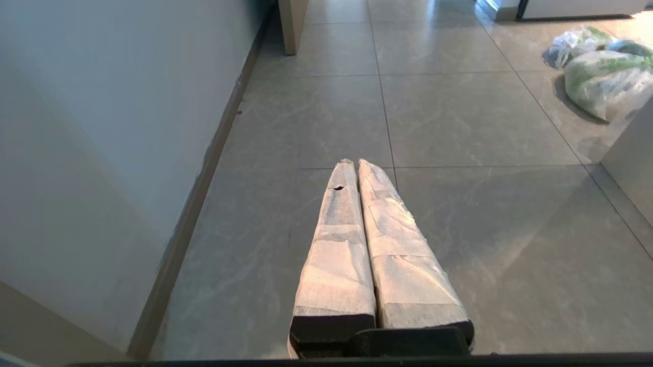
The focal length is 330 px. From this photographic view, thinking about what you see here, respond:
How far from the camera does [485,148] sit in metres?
1.139

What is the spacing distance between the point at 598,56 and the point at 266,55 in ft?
4.714

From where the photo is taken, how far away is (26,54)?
0.464 meters

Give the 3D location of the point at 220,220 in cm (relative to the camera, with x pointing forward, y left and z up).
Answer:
(97.3, 31.0, -9.0)

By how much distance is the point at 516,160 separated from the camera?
3.583ft

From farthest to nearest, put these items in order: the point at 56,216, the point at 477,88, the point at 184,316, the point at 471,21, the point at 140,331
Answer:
the point at 471,21
the point at 477,88
the point at 184,316
the point at 140,331
the point at 56,216

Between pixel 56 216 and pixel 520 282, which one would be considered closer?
pixel 56 216

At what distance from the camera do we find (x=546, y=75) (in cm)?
144.9

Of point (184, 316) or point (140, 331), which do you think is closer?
point (140, 331)

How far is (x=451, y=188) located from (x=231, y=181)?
0.700 metres

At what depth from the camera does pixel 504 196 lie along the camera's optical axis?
0.989 m

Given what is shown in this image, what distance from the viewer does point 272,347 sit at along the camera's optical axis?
72.4 cm

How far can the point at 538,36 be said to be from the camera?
1722 mm

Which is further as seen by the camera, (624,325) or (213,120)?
(213,120)

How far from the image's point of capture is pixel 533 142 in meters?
1.148

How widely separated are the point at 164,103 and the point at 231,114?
1.568 feet

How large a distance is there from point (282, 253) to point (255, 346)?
0.241 meters

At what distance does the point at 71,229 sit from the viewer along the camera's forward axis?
53.8cm

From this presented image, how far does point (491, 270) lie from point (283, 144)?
771 millimetres

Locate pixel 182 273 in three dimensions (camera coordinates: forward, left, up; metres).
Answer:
(0.856, 0.371, -0.217)

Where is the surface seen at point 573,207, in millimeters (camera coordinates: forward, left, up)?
(947, -716, -51)

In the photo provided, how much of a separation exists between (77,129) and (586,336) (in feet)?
3.539

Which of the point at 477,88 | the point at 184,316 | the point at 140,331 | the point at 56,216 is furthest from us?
the point at 477,88
